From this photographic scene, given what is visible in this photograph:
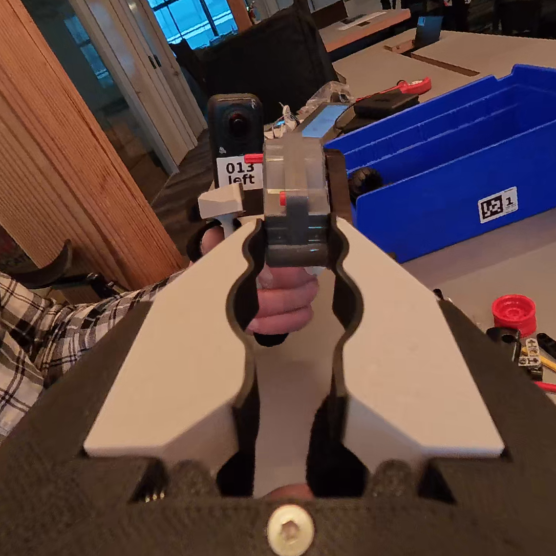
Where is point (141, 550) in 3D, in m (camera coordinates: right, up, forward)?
(-0.016, -0.033, 0.050)

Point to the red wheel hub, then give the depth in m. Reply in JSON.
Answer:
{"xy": [513, 313], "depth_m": 0.310}

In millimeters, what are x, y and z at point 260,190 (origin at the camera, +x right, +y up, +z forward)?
(-14, 78, 342)

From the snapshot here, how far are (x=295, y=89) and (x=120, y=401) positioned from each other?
1.130 m

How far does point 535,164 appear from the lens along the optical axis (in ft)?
1.213

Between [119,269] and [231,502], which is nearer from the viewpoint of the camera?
[231,502]

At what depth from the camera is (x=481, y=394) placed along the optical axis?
0.071m

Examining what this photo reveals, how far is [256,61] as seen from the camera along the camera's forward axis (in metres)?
1.047

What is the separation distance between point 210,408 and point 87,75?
4.705 m

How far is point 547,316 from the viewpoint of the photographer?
1.017 feet

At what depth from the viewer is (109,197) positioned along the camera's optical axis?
708 mm

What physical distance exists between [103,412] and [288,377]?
313 mm

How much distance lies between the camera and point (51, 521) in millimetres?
57

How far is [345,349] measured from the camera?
0.081m

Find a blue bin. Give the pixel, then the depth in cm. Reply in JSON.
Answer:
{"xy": [486, 156], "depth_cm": 35.8}

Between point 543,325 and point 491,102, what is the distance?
1.195 ft

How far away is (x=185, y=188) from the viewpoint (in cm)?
382.3
